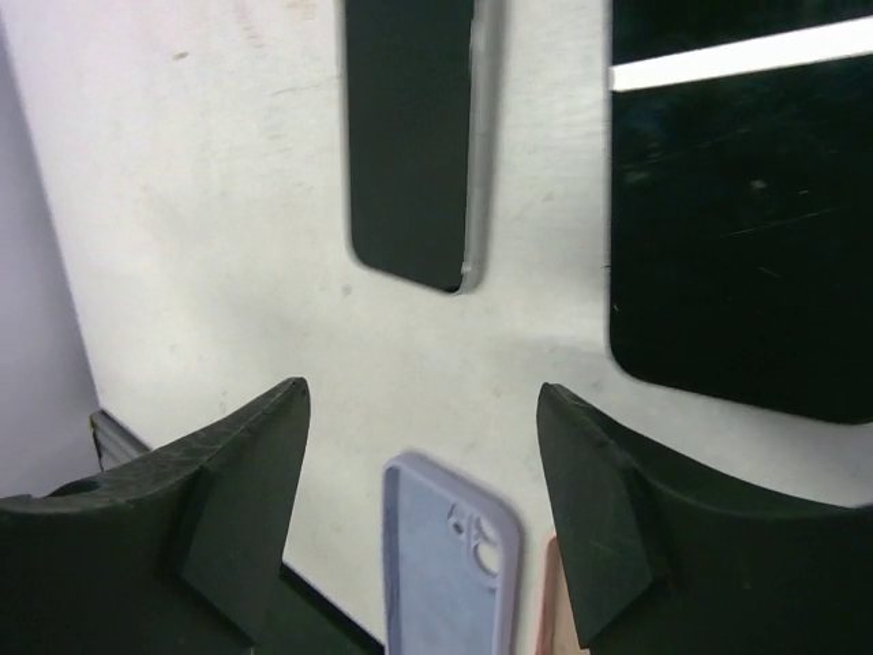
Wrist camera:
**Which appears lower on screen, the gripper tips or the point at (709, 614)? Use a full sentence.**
In the image, the point at (709, 614) appears lower than the gripper tips.

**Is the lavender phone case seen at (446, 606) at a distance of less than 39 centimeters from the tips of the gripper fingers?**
Yep.

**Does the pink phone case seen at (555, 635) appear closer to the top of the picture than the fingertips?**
Nope.

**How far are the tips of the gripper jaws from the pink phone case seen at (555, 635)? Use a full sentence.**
From the fingertips, the distance to the pink phone case seen at (555, 635) comes to 13.4 centimeters.

